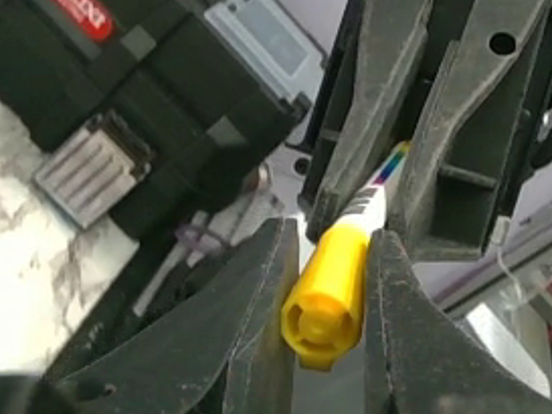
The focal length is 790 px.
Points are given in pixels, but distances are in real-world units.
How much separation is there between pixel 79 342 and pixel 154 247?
0.455ft

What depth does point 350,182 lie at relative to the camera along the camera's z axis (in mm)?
182

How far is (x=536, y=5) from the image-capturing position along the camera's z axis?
22.0 cm

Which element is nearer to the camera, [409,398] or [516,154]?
[409,398]

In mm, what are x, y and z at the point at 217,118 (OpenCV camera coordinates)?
(-48, -75, 666)

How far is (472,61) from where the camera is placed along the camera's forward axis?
0.21 m

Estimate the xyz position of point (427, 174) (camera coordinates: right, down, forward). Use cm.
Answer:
(3.6, -0.8, 18.6)

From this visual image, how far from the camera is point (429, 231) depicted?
229 mm

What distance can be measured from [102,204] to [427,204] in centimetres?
53.6

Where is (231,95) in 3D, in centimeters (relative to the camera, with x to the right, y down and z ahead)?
(-3.6, -9.3, 65.8)

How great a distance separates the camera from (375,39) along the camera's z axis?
0.714ft

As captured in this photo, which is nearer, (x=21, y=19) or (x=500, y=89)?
(x=500, y=89)

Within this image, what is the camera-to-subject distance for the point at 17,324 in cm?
62.0

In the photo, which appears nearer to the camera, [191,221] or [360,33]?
[360,33]

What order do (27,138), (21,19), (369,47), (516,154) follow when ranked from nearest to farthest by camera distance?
1. (369,47)
2. (516,154)
3. (21,19)
4. (27,138)

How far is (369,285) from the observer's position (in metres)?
0.11

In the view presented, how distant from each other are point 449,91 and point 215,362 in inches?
5.45

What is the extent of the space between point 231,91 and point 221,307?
56.6cm

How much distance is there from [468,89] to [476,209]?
0.04m

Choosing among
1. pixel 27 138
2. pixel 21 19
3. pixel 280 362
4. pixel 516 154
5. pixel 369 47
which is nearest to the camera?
pixel 280 362

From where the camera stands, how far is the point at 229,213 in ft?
2.92

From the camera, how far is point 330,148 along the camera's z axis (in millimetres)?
246

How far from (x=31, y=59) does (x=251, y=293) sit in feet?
2.06
